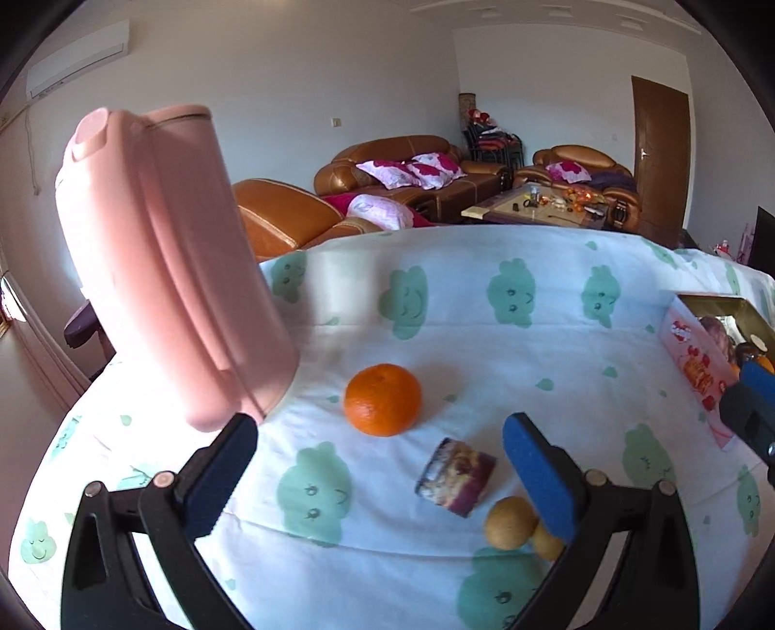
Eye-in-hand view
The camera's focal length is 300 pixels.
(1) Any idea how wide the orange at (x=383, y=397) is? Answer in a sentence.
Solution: A grasp on the orange at (x=383, y=397) requires a jaw opening of about 0.045 m.
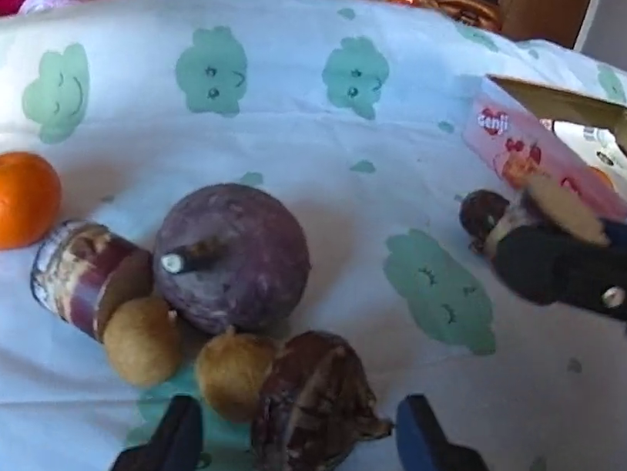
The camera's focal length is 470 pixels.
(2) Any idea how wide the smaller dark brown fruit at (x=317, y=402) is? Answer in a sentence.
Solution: A grasp on the smaller dark brown fruit at (x=317, y=402) requires a jaw opening of about 0.034 m.
